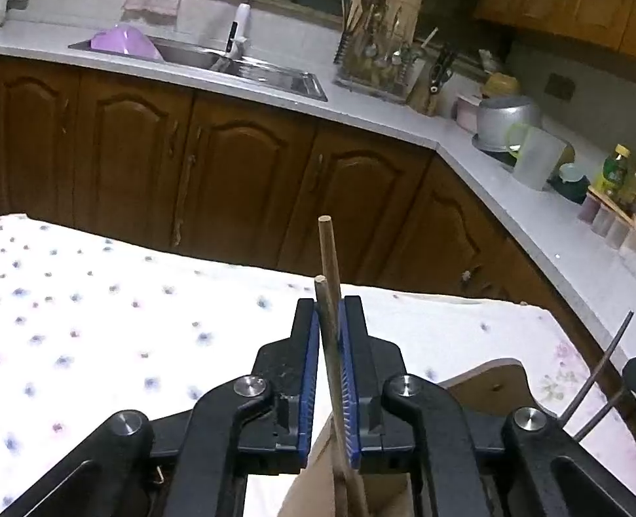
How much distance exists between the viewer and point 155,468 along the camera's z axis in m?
0.070

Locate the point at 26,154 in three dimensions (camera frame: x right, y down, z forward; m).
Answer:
(-0.932, -0.295, 1.011)

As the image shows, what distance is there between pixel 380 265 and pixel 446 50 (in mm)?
816

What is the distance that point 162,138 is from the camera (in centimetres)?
104.9

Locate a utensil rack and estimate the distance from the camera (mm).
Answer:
[383, 52], 1305 mm

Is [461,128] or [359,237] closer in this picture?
[359,237]

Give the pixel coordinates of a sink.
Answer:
(239, 72)

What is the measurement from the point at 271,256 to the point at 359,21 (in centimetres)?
87.5

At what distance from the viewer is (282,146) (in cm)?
110.5

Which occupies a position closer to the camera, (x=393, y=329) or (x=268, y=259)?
(x=393, y=329)

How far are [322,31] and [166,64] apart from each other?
2.281 feet

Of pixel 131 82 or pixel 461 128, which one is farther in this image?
pixel 461 128

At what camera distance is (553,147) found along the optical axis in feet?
3.240

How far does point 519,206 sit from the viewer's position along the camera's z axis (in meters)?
0.844

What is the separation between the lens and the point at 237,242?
1.271 m

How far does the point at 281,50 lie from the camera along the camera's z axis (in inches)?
55.89

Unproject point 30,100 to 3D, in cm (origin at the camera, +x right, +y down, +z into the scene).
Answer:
(-86.8, -43.9, 91.6)

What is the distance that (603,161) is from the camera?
106.7 centimetres

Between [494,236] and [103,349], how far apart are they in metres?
0.770

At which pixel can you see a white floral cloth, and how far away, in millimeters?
(49, 334), 299 millimeters
